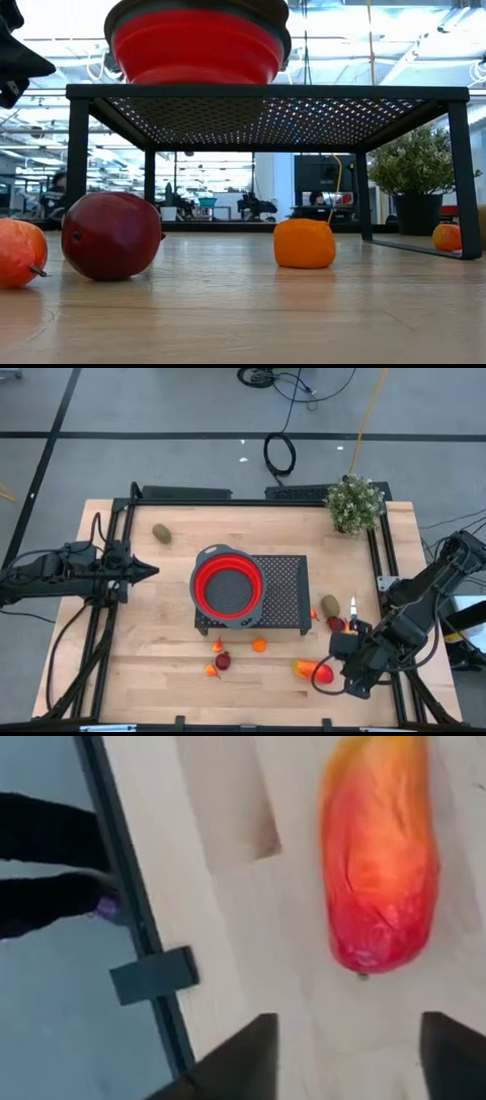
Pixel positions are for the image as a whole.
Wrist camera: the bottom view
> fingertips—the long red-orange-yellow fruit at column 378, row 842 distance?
11.9 cm
